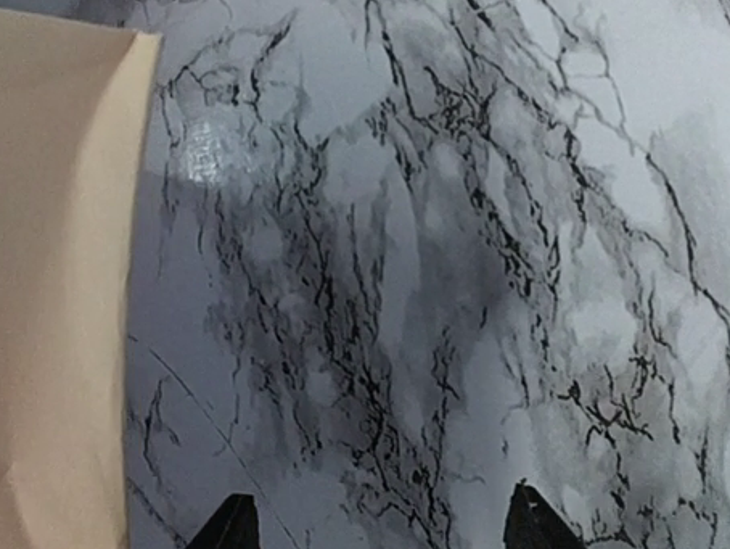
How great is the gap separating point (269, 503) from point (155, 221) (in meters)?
0.089

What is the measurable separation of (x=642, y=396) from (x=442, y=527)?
0.060 meters

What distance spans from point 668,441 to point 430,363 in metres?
0.065

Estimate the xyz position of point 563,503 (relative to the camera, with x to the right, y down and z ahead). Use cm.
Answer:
(5.0, 5.8, 12.7)

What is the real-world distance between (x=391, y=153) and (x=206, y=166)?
5.5 centimetres

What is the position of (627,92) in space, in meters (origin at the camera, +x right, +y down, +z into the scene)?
(0.069, -0.047, 0.129)

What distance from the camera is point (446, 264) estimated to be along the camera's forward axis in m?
0.138

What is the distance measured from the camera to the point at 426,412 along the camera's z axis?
13.7cm

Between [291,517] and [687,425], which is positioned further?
[291,517]

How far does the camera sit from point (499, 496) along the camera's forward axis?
13.1 cm

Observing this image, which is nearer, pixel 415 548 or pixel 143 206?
pixel 415 548

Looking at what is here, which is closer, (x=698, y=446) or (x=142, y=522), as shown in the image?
(x=698, y=446)

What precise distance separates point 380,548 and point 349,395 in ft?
0.142

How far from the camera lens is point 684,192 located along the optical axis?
0.408 feet

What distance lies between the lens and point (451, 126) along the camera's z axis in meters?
0.140

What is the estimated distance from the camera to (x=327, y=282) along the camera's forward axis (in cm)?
14.5

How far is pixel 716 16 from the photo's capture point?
4.85 inches

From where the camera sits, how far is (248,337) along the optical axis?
0.149 metres

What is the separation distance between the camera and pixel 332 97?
0.148 metres

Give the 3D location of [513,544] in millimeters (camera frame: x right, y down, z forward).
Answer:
(27, 50, 91)

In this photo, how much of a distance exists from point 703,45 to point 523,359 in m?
0.100
